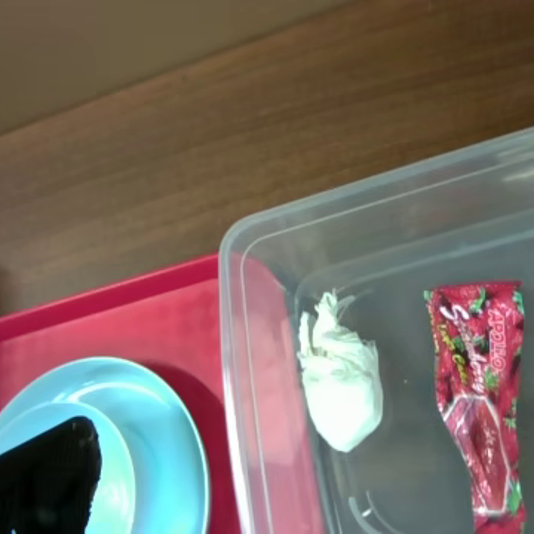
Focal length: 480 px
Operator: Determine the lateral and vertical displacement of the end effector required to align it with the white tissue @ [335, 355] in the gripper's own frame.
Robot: 3 millimeters to the right, 90 millimeters down.
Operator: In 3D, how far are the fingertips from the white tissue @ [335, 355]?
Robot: About 181 millimeters.
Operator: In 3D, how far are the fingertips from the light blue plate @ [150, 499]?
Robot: About 255 millimeters.
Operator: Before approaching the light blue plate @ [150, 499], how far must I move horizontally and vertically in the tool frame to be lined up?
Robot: 112 millimeters to the left, 184 millimeters down.
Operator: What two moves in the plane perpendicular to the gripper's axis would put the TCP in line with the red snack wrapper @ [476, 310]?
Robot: 82 millimeters to the right, 65 millimeters down.
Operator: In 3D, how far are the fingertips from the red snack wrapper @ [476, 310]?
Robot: About 195 millimeters.
